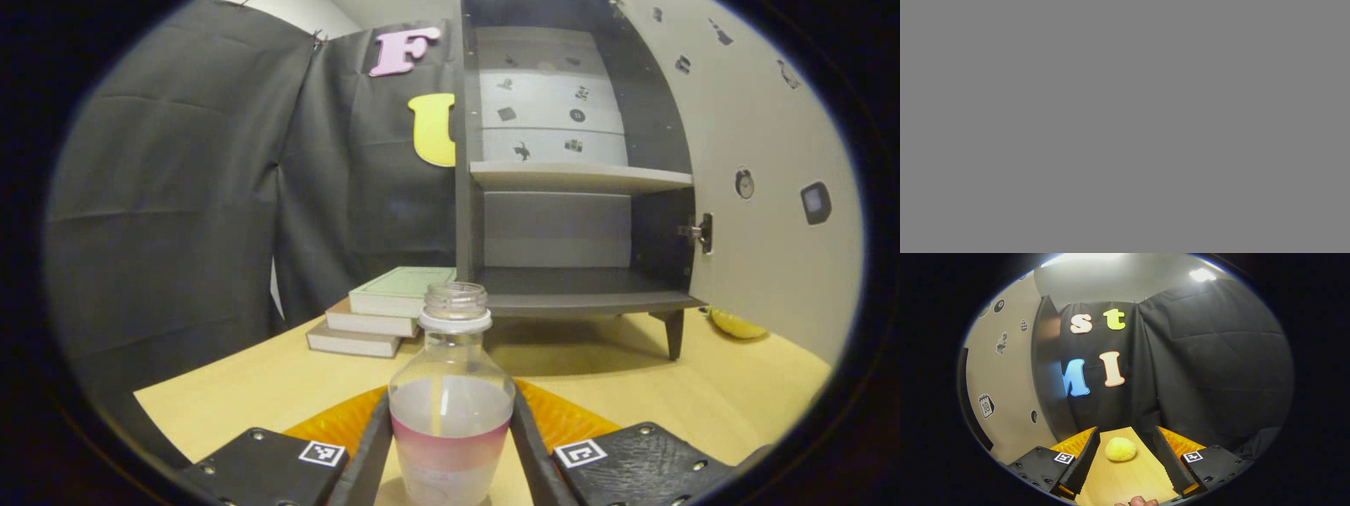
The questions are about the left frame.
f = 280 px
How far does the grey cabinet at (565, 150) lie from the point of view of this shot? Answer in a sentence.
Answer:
It's roughly 0.577 m from the lens.
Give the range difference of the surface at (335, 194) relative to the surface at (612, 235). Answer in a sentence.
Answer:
That's about 0.272 m.
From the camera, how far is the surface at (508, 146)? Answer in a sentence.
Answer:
Its depth is about 0.605 m.
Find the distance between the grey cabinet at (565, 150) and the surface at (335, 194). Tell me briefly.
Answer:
Somewhere around 0.707 m.
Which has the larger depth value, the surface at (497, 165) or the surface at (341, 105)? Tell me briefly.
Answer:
Farther: the surface at (341, 105)
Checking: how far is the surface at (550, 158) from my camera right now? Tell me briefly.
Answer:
Around 0.588 m.
